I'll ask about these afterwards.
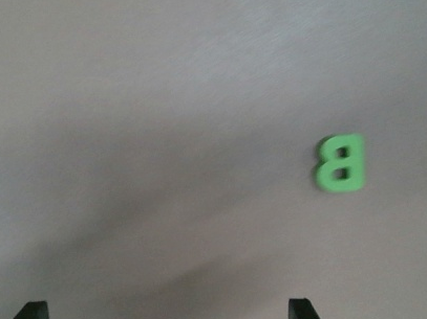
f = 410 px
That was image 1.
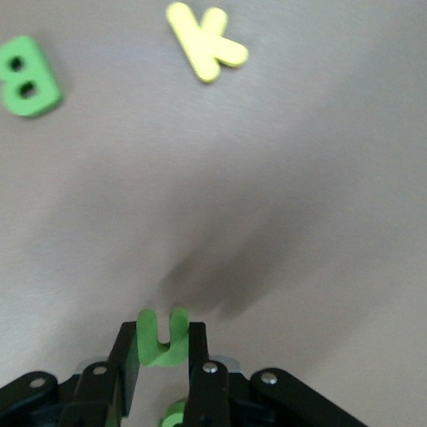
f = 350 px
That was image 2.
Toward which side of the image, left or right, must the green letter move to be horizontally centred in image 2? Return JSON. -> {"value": "right"}
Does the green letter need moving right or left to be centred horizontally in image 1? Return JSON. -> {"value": "left"}
